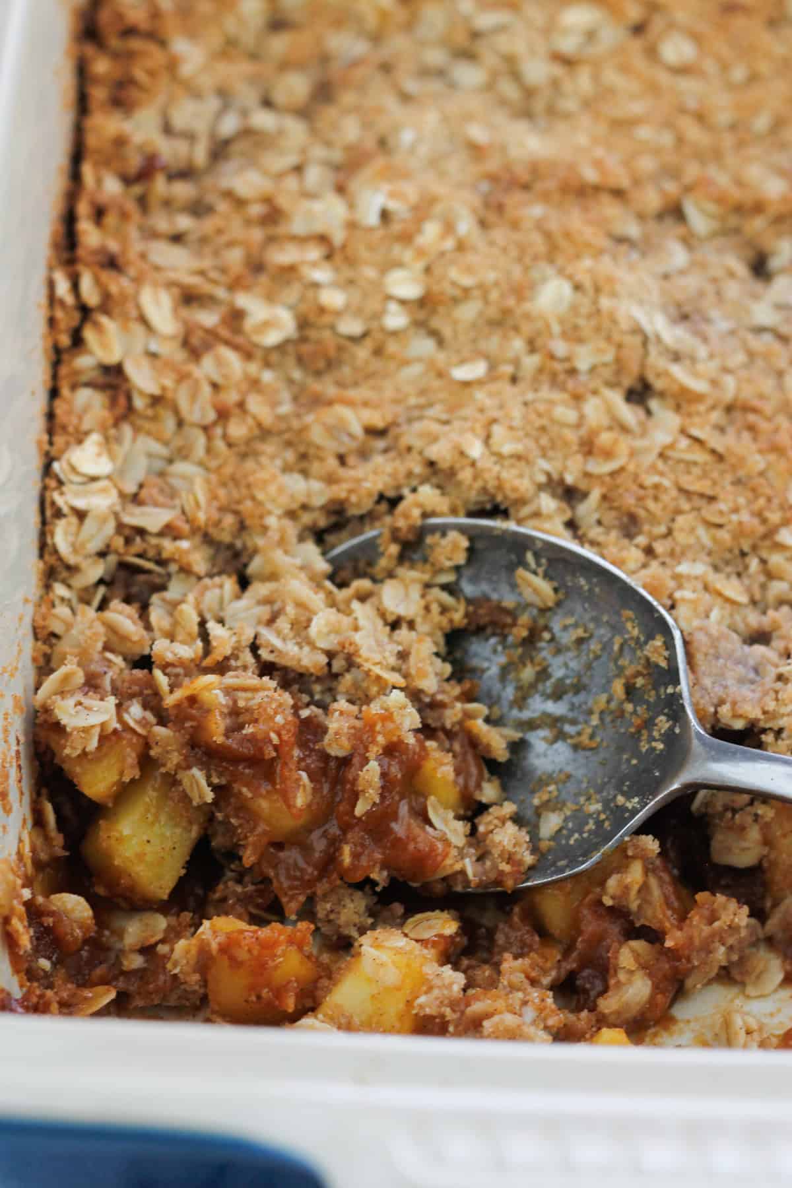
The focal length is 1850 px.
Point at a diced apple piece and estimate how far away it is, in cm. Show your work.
Location: (144, 837)
Opposite edges: (113, 895), (175, 778)
Size in the image = √((175 − 113)² + (895 − 778)²) = 132 px
Real size ≈ 2.4 cm
Distance = focal length × real size / size in the image = 1850 × 2.4 / 132 = 33.6 cm
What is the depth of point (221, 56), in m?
0.418
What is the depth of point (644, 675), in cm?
34.6
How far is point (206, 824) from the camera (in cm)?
34.6
